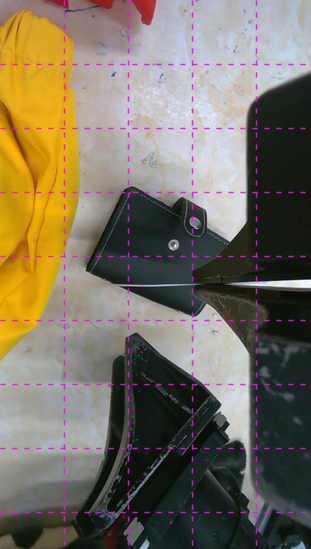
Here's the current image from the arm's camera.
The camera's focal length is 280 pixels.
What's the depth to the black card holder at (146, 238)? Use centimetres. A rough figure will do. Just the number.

22

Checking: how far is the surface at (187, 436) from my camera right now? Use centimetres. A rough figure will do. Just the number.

17

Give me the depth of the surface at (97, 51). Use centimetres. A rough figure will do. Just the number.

19

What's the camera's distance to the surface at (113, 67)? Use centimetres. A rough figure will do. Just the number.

19

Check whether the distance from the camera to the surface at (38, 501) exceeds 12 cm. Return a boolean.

true

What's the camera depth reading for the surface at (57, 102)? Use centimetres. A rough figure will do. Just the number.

15

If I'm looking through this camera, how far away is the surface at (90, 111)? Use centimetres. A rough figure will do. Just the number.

20

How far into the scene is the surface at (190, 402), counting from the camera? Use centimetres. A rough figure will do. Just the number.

20

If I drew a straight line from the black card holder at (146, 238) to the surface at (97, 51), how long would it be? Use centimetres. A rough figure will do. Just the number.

13

